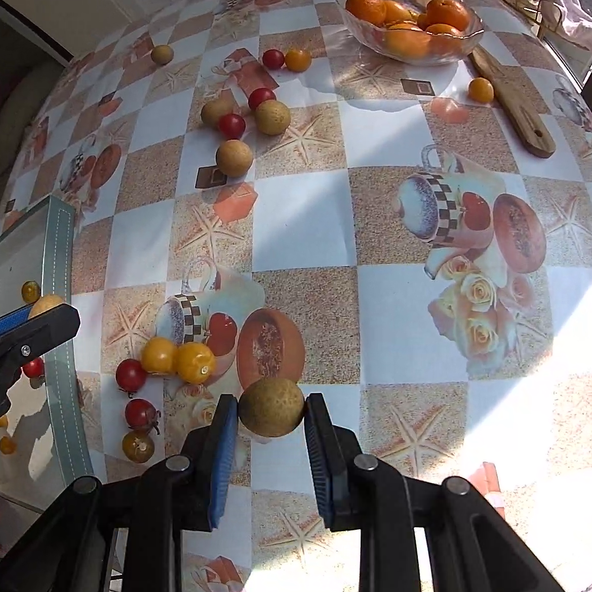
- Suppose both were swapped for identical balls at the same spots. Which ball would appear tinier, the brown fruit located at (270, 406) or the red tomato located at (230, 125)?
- The red tomato.
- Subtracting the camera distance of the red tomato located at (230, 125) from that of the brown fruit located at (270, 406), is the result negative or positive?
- Negative.
